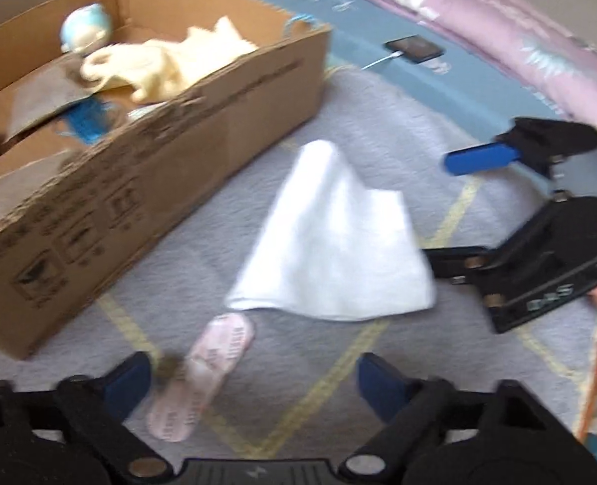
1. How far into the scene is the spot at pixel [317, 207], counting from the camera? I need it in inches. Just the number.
7.4
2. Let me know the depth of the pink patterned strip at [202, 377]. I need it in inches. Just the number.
6.2
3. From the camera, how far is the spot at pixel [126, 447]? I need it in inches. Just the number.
2.3
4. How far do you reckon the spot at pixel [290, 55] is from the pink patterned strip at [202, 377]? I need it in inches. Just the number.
6.9
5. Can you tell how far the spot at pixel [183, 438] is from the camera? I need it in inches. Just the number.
5.5
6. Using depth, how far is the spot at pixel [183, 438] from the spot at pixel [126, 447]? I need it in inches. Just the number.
3.7
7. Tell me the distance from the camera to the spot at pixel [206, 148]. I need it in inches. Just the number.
7.1
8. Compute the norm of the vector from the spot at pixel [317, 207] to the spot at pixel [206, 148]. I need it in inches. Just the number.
2.5
